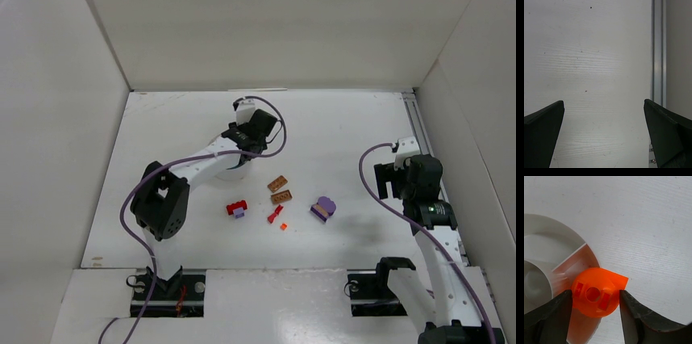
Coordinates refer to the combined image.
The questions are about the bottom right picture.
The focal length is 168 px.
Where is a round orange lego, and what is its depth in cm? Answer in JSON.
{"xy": [599, 292], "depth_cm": 14.3}
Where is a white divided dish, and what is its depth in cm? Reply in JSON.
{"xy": [527, 218], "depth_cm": 15.9}
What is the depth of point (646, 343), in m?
0.062
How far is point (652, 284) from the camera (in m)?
0.257
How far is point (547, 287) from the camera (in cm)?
22.6
